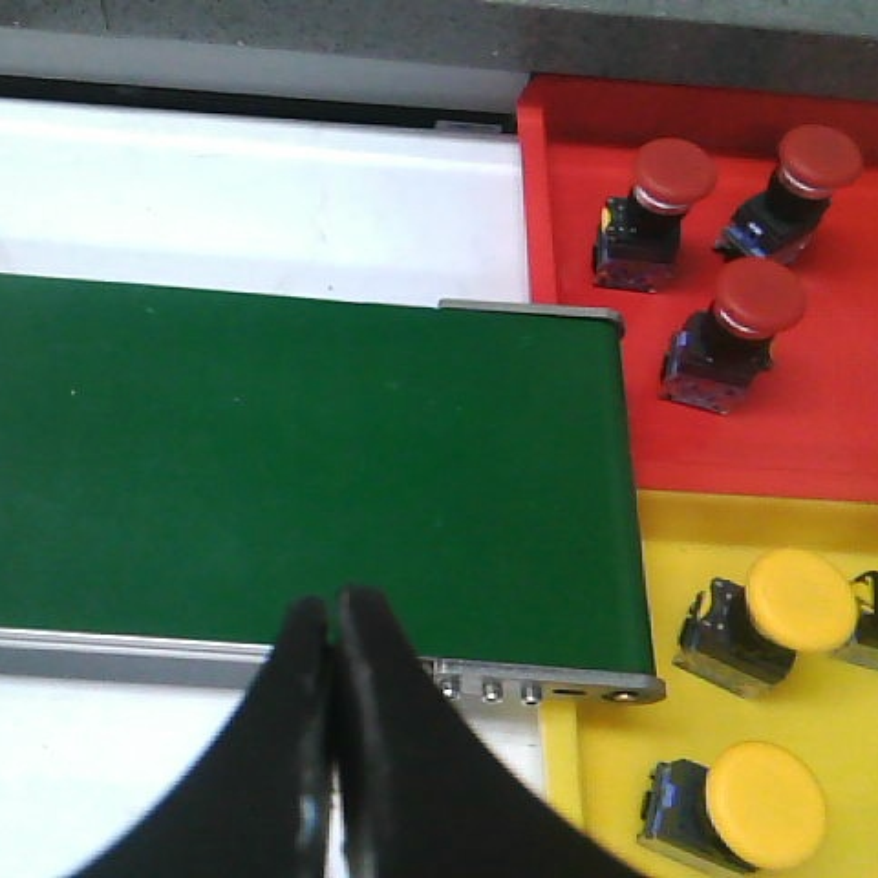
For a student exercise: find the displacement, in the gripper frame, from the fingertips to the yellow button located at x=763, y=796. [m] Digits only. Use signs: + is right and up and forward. (0.133, -0.137, 0.121)
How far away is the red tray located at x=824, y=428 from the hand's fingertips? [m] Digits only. 0.394
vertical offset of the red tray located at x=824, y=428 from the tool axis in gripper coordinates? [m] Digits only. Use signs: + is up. -0.086
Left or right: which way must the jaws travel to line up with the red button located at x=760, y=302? right
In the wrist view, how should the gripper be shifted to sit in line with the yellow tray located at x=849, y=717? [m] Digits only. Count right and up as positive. (0.209, -0.171)
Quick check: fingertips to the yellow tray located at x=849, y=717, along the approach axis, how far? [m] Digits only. 0.199
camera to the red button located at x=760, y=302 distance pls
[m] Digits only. 0.376
